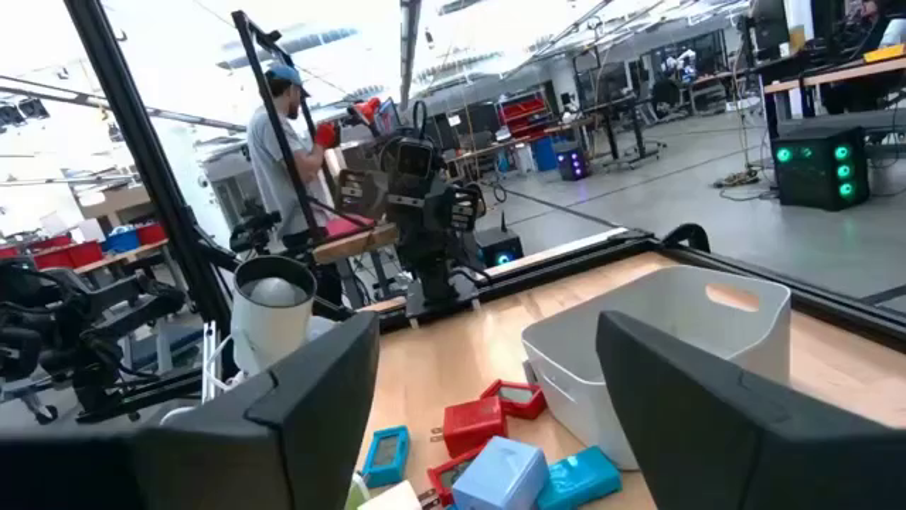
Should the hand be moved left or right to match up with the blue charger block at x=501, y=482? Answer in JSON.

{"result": "right"}

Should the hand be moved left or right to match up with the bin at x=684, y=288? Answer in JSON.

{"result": "right"}

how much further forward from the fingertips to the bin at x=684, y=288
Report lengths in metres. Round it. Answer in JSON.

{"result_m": 0.33}

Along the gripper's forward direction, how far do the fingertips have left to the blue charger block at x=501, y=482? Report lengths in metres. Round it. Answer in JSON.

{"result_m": 0.14}

